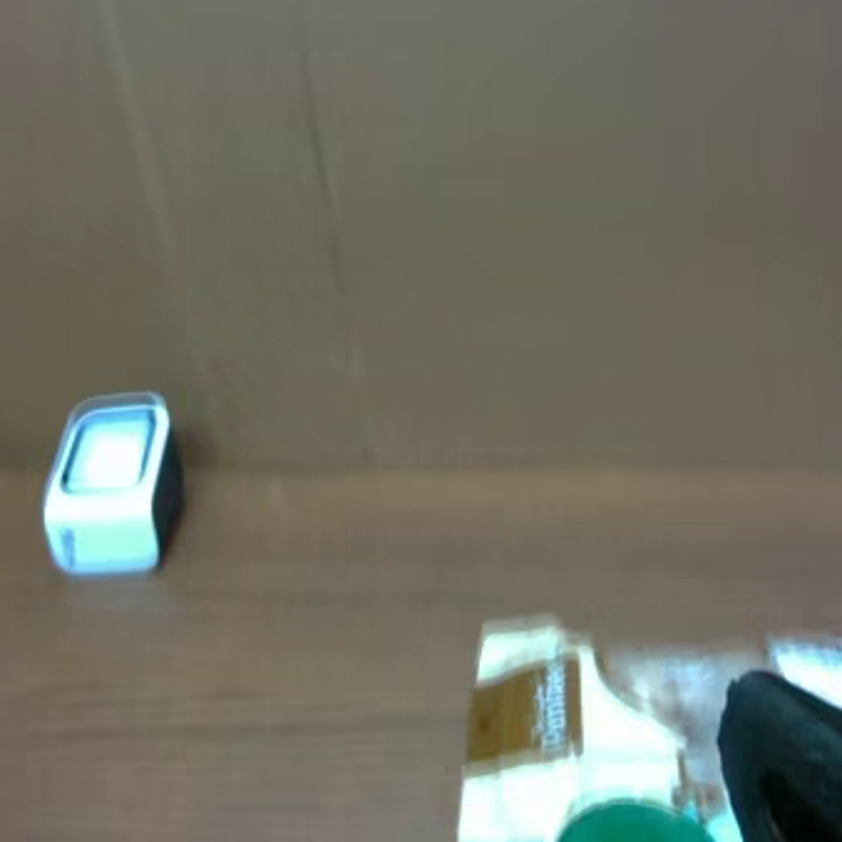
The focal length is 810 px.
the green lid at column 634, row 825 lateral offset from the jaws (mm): 113 right
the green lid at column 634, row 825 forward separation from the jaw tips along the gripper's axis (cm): 14.3
